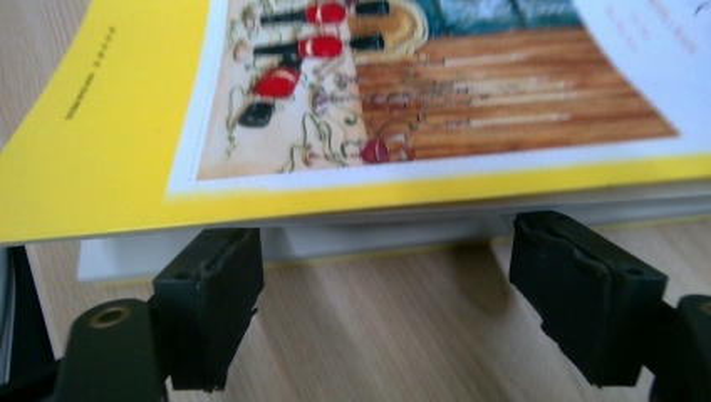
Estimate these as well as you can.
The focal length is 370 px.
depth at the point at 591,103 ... 9 cm
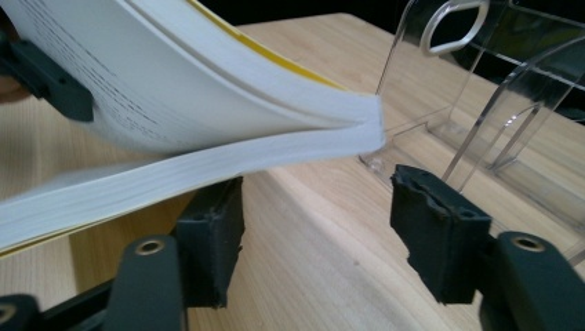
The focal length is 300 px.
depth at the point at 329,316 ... 18 cm
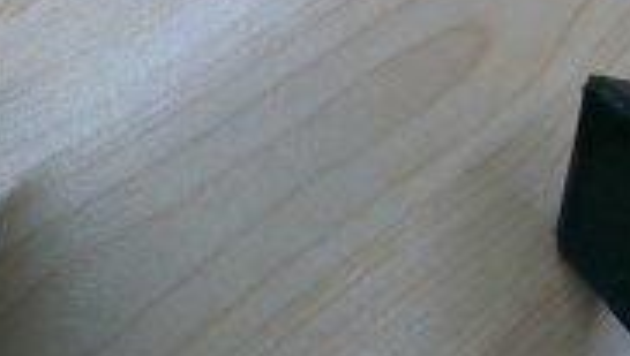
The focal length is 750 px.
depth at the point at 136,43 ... 11 cm
